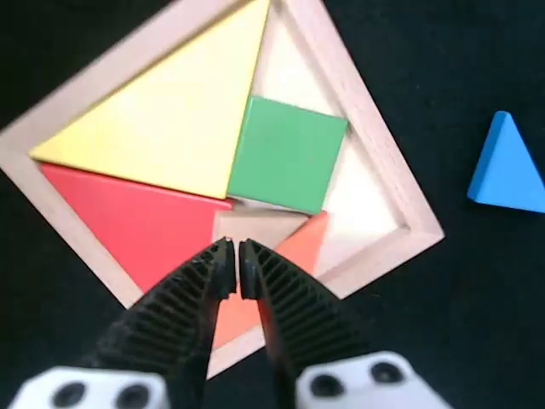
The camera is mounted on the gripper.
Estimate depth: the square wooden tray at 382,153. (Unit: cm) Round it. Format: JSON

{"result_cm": 14}

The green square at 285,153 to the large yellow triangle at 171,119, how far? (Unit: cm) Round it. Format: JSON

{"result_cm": 4}

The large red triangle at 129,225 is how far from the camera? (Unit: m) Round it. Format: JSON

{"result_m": 0.15}

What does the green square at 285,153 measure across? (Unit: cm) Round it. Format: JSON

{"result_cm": 4}

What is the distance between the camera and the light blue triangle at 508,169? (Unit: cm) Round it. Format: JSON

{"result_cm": 15}

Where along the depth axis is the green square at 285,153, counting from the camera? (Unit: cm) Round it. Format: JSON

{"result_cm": 14}

